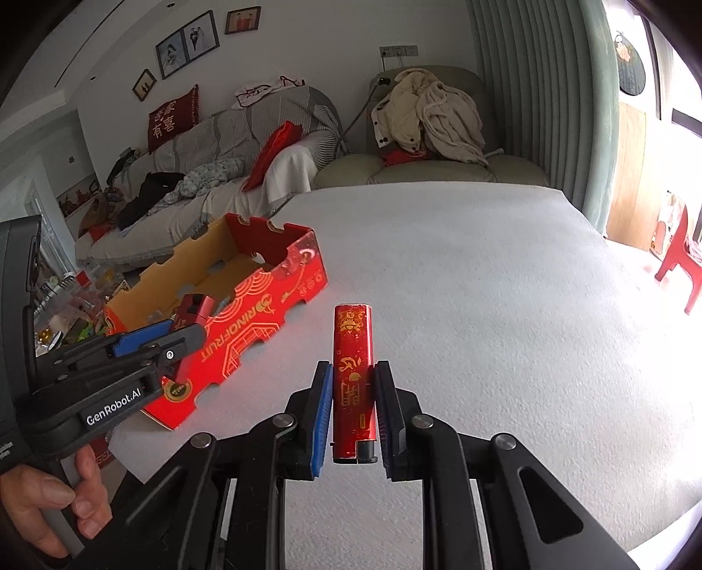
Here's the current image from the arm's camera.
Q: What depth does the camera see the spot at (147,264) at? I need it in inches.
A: 61.0
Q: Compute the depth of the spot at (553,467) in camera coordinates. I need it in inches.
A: 5.9
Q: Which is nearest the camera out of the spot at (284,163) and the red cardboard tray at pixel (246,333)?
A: red cardboard tray at pixel (246,333)
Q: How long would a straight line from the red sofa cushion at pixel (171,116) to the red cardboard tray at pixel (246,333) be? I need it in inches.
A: 94.1
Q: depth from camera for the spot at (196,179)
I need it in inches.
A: 57.3
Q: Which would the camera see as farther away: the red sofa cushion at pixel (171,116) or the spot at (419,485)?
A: red sofa cushion at pixel (171,116)
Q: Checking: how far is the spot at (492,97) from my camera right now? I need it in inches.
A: 44.0
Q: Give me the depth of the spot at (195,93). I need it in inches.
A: 56.2
